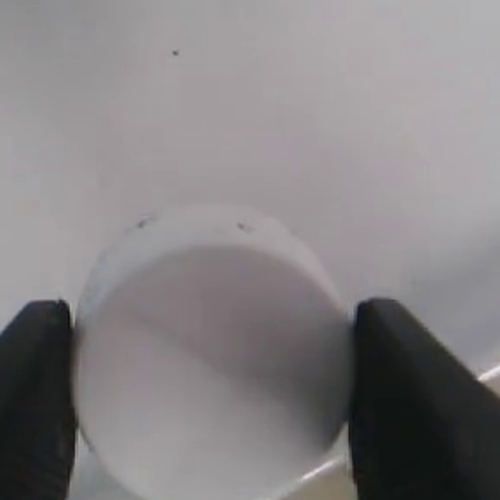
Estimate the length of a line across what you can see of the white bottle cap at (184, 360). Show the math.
True size ~ 3.5 cm
Opposite edges: (75, 360), (351, 360)
Size in pixels = 351 - 75 = 276 px
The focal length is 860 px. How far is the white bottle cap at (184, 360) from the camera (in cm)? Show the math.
Distance = focal length * true size / size in pixels = 860 * 3.5 / 276 = 10.9 cm
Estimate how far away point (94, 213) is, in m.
0.190
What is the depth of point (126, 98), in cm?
19.3
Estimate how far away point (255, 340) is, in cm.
10.6
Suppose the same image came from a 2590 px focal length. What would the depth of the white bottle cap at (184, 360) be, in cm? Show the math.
Distance = focal length * true size / size in pixels = 2590 * 3.5 / 276 = 32.8 cm
